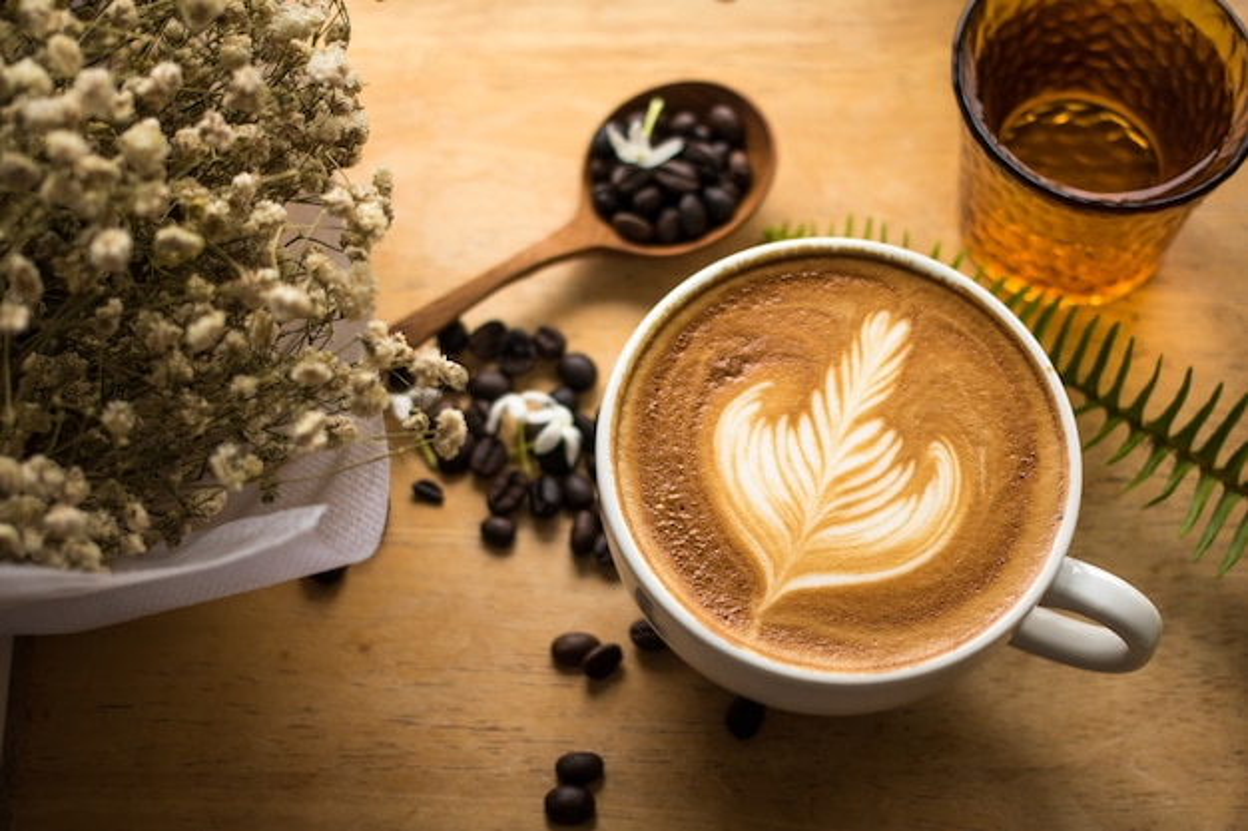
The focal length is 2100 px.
Looking through the camera, the wooden spoon is about 55.2 cm away.
Of the spoon handle seen at [497, 279] and the spot at [786, 541], the one with the larger depth is the spoon handle seen at [497, 279].
The white ceramic coffee cup lies at roughly 47.2 cm from the camera.
The distance from the camera to the latte coffee drink is 47.4 cm.
The range from the camera to the spot at [820, 357] is 48.6 cm.
The range from the camera to the spot at [551, 361] is 55.1 cm.
From the viewpoint of this photo, the spot at [539, 449] is 53.5 cm away.
